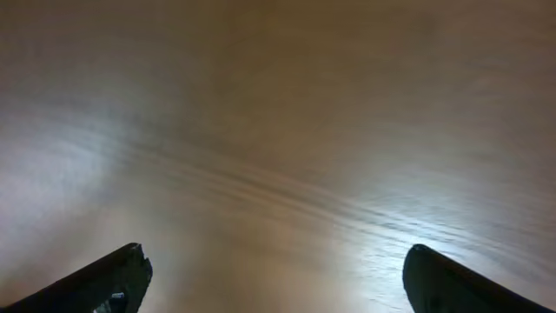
How far from the camera would you say the surface at (453, 61) is?
Roughly 17.9 cm.
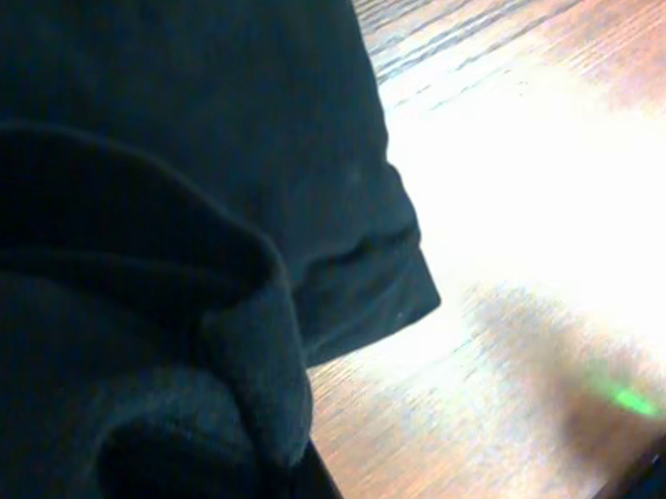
How far from the camera would you say the surface at (162, 136) is?
Roughly 15.3 cm.
